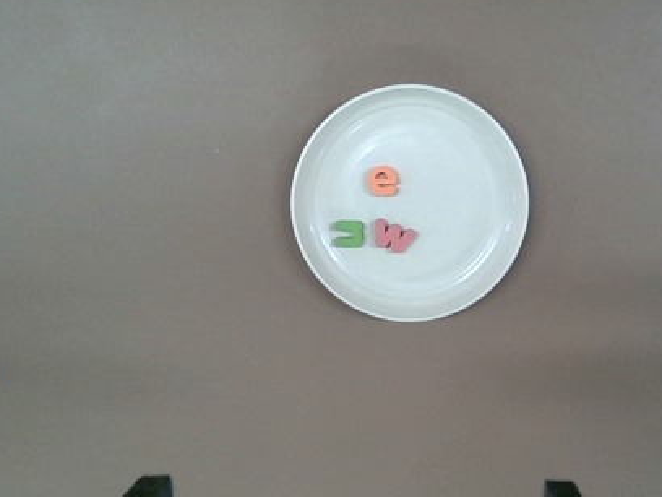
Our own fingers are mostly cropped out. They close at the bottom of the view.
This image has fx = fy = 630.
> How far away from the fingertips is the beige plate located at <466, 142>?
405 mm
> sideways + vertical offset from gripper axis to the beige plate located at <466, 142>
66 mm to the right; 120 mm up
